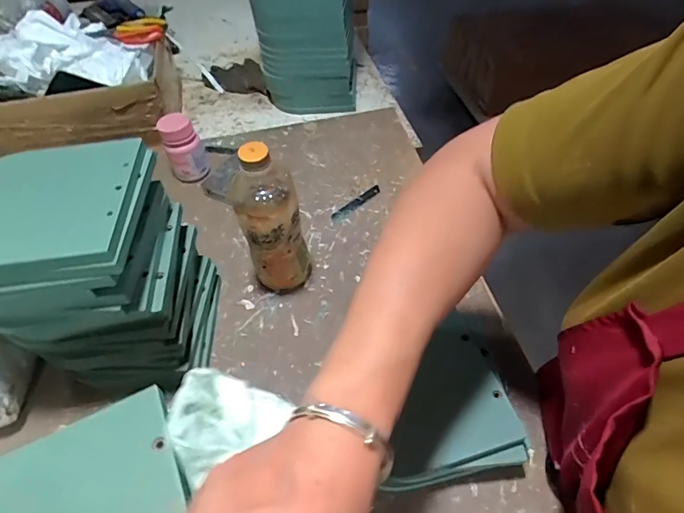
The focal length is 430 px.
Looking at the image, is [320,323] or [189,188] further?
[189,188]

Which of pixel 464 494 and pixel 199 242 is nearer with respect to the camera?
pixel 464 494

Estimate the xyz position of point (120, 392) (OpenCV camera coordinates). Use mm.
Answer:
(-252, 154, 487)

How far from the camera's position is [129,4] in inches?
48.34

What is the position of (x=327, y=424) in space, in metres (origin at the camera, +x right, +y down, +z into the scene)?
(-0.008, 0.089, 0.227)

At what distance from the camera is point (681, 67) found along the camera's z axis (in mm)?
197

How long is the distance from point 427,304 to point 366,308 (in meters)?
0.038

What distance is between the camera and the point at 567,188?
253 mm

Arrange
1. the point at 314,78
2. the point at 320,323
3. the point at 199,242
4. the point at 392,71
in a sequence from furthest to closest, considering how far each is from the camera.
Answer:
the point at 392,71 → the point at 314,78 → the point at 199,242 → the point at 320,323

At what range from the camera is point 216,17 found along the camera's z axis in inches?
49.29

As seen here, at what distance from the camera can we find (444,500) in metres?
0.400

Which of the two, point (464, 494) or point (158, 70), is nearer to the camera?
point (464, 494)

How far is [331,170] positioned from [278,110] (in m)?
0.250

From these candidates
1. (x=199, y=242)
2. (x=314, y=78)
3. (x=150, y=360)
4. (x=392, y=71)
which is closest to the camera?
(x=150, y=360)

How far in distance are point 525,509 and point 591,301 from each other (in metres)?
0.227

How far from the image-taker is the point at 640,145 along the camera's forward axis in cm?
21.6

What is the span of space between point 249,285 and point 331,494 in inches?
15.74

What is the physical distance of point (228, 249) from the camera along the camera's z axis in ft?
2.050

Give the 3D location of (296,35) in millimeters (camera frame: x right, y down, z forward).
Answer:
(-80, -390, 756)

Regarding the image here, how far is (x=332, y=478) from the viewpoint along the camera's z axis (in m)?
0.210

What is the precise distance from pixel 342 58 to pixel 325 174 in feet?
0.774

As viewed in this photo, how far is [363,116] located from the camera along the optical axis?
821mm

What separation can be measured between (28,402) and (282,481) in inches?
16.51
